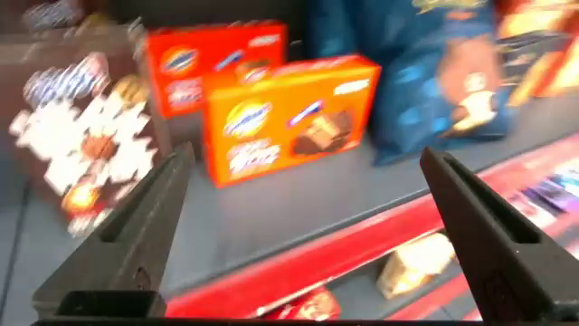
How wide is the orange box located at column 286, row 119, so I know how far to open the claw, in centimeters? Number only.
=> 10.6
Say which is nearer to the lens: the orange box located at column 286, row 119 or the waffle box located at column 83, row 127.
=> waffle box
